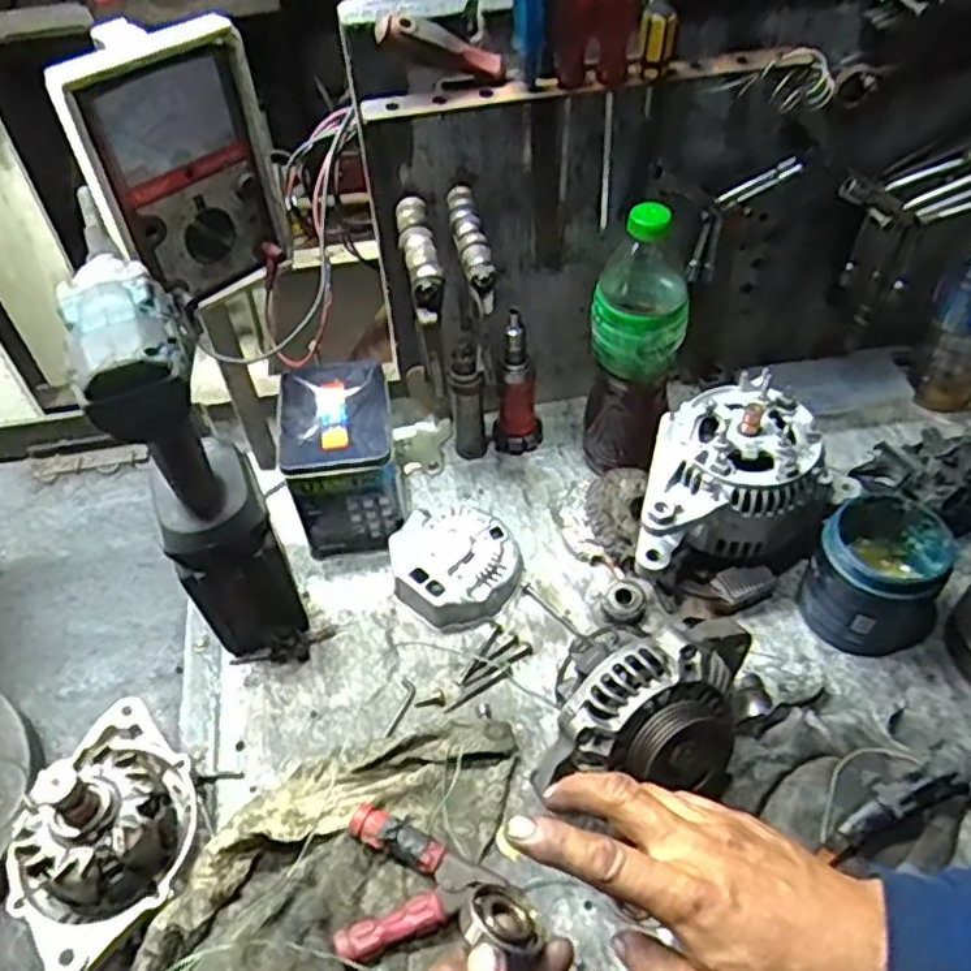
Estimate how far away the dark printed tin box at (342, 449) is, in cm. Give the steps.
Edges: (325, 365), (351, 554)
Real size parallel to the image plane ≈ 17.3 cm
Size in pixels = sqrt((351 - 325)^2 + (554 - 365)^2) = 191 px
Focal length ≈ 810 px
Distance from the camera = focal length * real size / size in pixels = 810 * 17.3 / 191 = 73.4 cm
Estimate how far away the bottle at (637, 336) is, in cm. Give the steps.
Edges: (646, 200), (630, 469)
Real size parallel to the image plane ≈ 23.1 cm
Size in pixels = sqrt((646 - 630)^2 + (469 - 200)^2) = 269 px
Distance from the camera = focal length * real size / size in pixels = 810 * 23.1 / 269 = 69.6 cm
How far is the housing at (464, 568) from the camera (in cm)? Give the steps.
Edges: (391, 568), (524, 568)
Real size parallel to the image plane ≈ 11.7 cm
Size in pixels = 524 - 391 = 133 px
Distance from the camera = focal length * real size / size in pixels = 810 * 11.7 / 133 = 71.3 cm
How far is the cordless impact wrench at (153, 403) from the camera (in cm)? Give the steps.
Edges: (78, 191), (278, 660)
Real size parallel to the image plane ≈ 37.2 cm
Size in pixels = sqrt((278 - 78)^2 + (660 - 191)^2) = 510 px
Distance from the camera = focal length * real size / size in pixels = 810 * 37.2 / 510 = 59.1 cm
